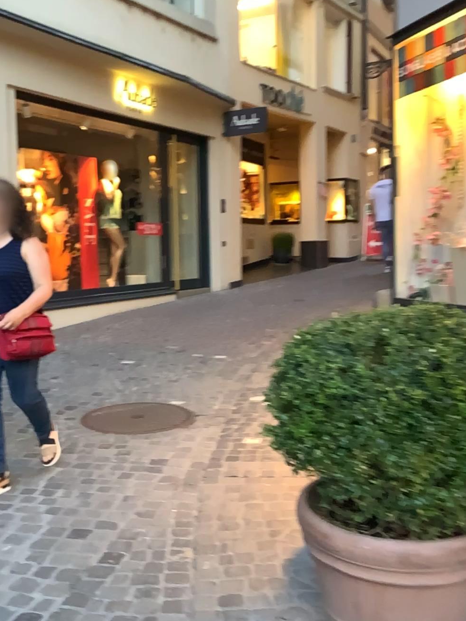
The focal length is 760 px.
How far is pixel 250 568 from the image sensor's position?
2.77 meters

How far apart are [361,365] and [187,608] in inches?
44.8

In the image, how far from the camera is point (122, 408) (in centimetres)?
499

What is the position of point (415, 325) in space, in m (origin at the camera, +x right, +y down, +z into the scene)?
(0.49, 0.04, 2.07)

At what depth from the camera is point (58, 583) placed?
8.78ft

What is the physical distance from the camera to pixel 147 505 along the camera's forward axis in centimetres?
339

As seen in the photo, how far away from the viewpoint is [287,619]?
2.42 meters

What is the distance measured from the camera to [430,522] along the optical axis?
193 cm

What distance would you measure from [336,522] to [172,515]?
1.46m

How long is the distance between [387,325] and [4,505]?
2060 millimetres

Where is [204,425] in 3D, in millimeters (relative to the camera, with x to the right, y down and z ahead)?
(-173, 698, 4635)

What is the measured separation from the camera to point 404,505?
6.04 feet

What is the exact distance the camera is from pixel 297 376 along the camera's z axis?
198 cm

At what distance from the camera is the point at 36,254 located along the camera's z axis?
346 cm

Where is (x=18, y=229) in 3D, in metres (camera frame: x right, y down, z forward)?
(-0.99, -0.37, 3.48)
